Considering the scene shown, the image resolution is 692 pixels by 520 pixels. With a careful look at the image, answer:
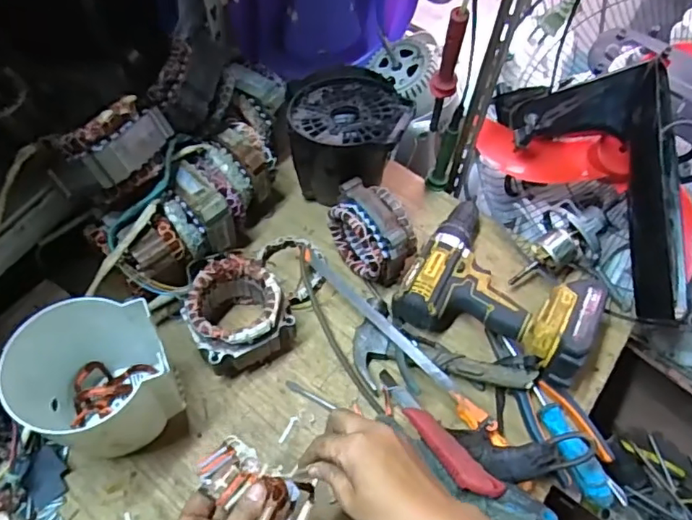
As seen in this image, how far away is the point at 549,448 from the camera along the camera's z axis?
0.54 metres

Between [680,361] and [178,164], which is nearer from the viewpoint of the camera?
[178,164]

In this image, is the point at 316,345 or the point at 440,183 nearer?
the point at 316,345

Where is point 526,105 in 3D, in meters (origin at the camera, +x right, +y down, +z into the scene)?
(0.232, -0.197, 0.720)

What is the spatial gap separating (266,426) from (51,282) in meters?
0.30

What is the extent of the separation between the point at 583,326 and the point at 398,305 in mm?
196

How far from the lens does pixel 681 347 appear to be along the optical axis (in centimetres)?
80.4

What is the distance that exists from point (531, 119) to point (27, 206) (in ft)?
1.95

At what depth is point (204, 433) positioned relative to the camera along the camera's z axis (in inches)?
23.87

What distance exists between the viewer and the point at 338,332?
2.196 ft

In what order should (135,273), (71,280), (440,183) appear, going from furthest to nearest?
(440,183), (71,280), (135,273)

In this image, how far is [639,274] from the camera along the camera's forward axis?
2.052 feet

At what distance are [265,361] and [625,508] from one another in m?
0.57

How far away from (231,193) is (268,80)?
6.50 inches

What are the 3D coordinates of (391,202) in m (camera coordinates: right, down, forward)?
(0.052, -0.065, 0.641)

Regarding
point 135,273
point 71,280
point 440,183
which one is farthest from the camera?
point 440,183

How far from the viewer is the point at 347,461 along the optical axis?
1.340ft

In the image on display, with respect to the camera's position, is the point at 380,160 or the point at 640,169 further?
the point at 380,160

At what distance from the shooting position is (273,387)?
63.3 cm

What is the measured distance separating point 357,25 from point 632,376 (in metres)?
0.66

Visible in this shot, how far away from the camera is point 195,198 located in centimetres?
63.3

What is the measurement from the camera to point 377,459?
40.3 cm

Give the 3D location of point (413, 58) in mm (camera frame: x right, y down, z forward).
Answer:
(96, -286, 808)
